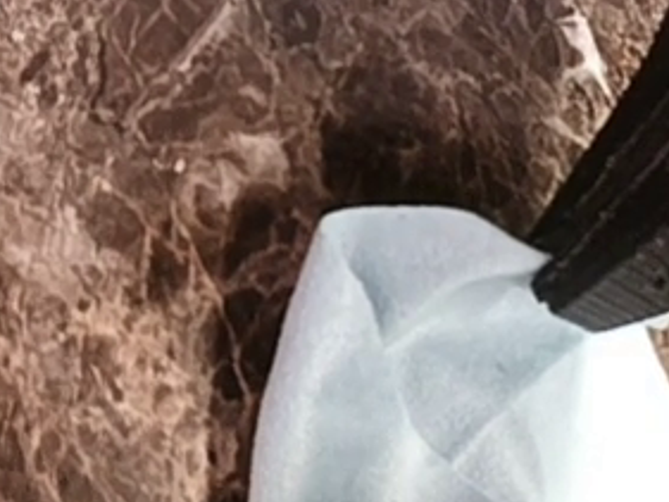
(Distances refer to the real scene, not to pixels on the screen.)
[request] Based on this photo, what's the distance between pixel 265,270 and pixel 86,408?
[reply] 3.4 cm
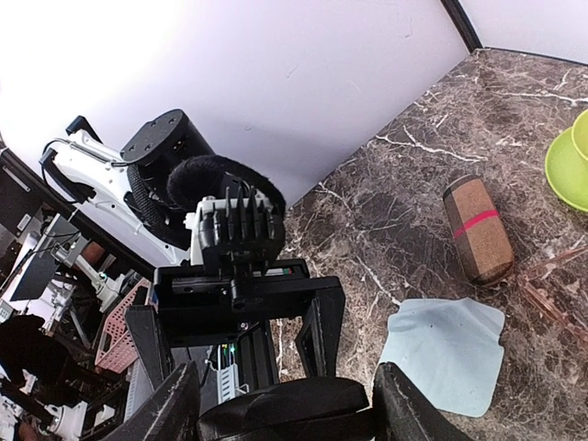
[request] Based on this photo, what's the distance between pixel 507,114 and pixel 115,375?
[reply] 112.7 cm
